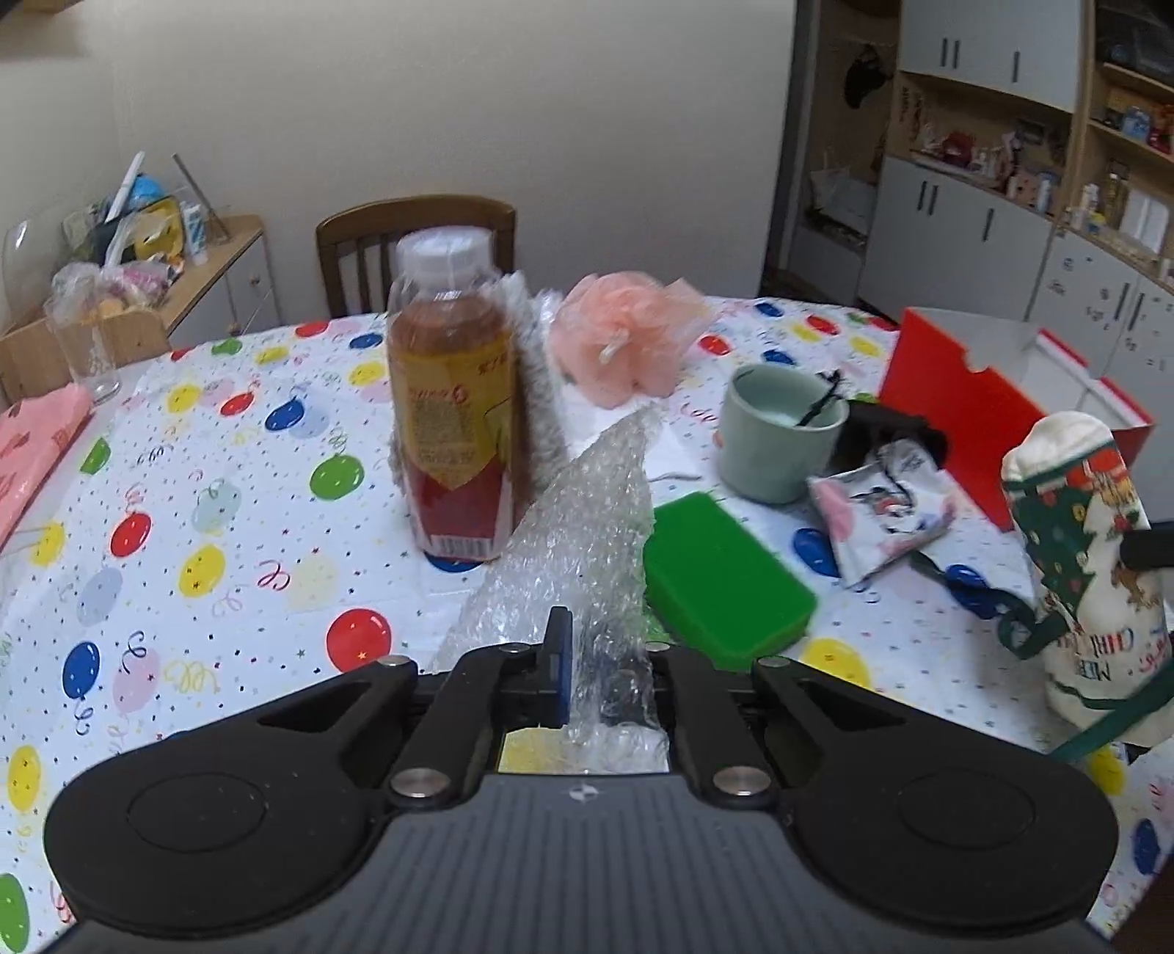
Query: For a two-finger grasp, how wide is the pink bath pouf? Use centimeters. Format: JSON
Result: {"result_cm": 12}
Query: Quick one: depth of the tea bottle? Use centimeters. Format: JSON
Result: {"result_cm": 24}
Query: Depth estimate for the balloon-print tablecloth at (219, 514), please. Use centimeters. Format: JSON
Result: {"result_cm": 33}
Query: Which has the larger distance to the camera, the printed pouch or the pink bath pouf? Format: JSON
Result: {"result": "pink bath pouf"}
